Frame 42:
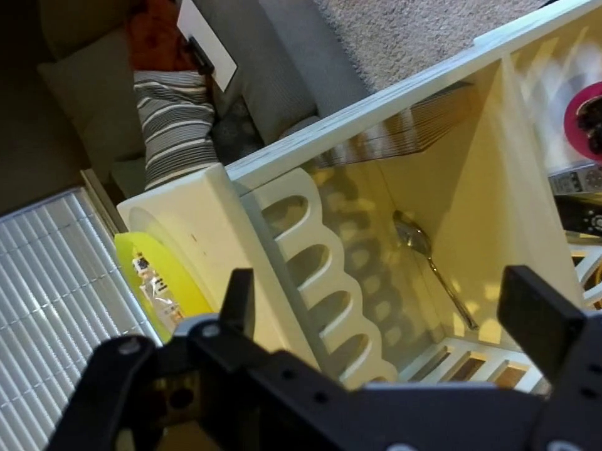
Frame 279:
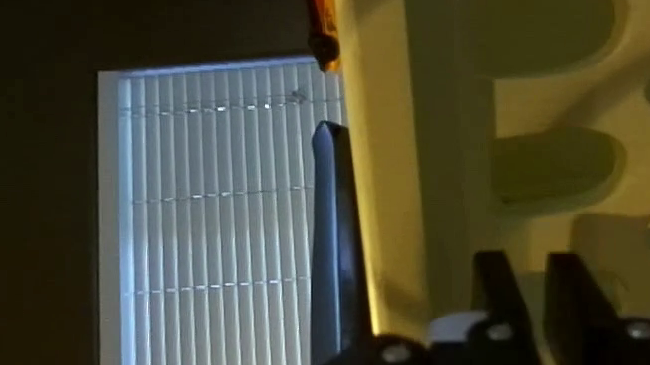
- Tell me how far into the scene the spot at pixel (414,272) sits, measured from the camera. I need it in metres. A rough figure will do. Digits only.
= 0.18
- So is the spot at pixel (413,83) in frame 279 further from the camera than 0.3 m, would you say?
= No.
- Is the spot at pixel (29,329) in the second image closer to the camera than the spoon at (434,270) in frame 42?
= No.
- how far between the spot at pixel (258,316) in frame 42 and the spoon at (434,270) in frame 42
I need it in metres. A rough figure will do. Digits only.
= 0.42
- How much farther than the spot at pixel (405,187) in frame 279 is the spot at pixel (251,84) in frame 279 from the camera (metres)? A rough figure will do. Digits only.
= 2.18
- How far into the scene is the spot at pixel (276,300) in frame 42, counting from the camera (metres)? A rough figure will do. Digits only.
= 0.29
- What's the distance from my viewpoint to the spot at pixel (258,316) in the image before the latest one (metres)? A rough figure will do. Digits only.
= 0.30
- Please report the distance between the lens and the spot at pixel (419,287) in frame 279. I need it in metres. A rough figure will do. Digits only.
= 0.18
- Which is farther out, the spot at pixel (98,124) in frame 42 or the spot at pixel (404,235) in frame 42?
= spot at pixel (98,124) in frame 42
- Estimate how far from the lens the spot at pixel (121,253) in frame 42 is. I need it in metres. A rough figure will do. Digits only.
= 0.46
